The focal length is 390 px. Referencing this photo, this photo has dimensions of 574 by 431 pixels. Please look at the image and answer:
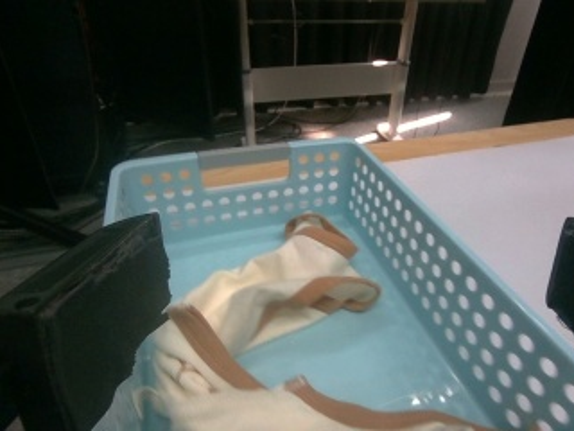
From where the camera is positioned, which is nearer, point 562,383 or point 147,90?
point 562,383

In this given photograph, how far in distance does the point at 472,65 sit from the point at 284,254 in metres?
2.68

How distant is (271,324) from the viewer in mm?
280

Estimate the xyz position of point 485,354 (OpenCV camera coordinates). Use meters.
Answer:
(0.119, 0.083, 0.223)

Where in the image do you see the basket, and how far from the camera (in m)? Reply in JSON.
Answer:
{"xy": [443, 270], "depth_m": 0.253}

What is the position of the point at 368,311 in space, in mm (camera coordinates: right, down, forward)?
(64, 75, 298)

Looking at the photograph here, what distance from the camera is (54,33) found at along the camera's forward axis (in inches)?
49.60

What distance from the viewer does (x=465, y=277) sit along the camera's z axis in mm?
232

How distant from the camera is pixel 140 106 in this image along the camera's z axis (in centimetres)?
180.6

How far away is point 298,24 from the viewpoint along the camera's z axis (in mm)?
1810

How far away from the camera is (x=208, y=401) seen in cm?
20.5

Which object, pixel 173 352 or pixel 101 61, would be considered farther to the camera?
pixel 101 61

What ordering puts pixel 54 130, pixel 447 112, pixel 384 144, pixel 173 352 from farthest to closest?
pixel 447 112 > pixel 54 130 > pixel 384 144 > pixel 173 352

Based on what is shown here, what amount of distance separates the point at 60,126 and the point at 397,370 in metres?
1.49

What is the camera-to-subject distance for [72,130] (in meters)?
1.43

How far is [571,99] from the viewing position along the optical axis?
1.30m

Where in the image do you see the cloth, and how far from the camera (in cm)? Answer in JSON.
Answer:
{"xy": [255, 299], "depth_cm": 26.0}

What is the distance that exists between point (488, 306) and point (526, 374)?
0.04m

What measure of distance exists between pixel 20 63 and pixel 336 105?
158.7cm
